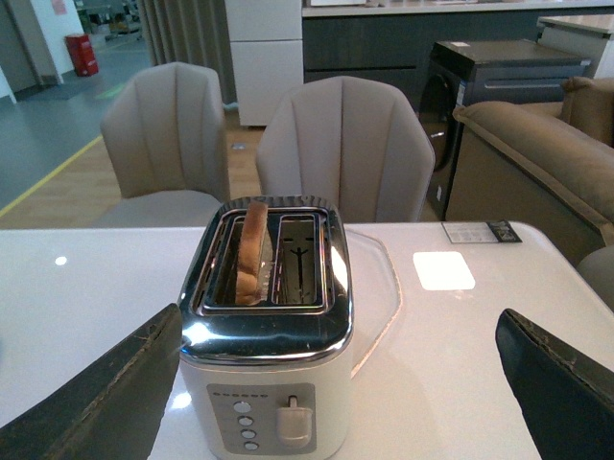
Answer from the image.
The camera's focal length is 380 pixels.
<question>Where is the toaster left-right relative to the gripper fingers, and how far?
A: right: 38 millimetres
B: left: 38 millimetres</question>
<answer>B</answer>
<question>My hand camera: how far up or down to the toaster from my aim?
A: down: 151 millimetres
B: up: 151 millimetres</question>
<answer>A</answer>
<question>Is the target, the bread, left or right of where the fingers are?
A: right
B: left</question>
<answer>B</answer>
